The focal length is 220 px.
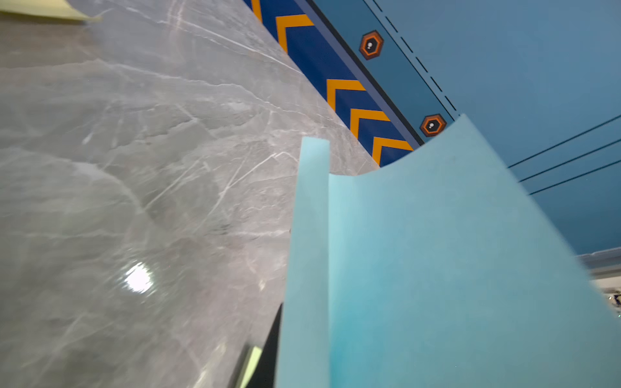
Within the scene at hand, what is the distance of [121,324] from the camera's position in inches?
5.31

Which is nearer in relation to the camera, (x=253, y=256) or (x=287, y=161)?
(x=253, y=256)

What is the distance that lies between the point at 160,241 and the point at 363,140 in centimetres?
47.4

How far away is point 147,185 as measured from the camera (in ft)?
0.58

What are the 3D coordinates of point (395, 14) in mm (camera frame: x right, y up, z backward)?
(165, 298, -391)

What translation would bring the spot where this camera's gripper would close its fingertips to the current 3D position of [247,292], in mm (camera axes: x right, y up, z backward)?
(-49, -33, -94)

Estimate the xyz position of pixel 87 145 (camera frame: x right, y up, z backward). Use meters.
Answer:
(-0.163, 0.032, -0.164)

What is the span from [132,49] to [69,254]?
195 millimetres

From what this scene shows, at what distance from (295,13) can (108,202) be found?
0.48 meters

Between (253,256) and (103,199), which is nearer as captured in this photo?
(103,199)

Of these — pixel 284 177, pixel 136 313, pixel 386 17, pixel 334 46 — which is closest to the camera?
pixel 136 313

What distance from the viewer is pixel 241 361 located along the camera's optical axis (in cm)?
16.5

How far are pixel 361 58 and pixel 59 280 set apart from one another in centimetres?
51.4

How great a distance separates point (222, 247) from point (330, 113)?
0.33m

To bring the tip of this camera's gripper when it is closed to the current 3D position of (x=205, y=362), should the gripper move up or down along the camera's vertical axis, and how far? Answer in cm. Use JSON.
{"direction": "down", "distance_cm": 6.2}

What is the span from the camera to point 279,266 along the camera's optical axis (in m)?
0.22

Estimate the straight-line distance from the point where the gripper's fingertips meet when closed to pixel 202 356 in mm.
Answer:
108

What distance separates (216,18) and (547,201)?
686 millimetres

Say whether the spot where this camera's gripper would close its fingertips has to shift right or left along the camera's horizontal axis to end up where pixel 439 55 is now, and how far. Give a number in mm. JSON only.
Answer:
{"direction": "right", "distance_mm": 246}

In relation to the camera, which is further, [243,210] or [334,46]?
[334,46]

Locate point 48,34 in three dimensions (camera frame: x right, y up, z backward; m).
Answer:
(-0.212, 0.121, -0.179)

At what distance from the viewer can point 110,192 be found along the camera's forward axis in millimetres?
160

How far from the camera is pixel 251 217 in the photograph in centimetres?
22.3

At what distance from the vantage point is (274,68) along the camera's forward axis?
37.6 cm

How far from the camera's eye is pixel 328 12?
1.420ft

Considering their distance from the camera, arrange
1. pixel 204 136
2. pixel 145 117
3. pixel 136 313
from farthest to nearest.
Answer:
pixel 204 136 > pixel 145 117 > pixel 136 313

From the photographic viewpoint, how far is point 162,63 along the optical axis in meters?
0.24
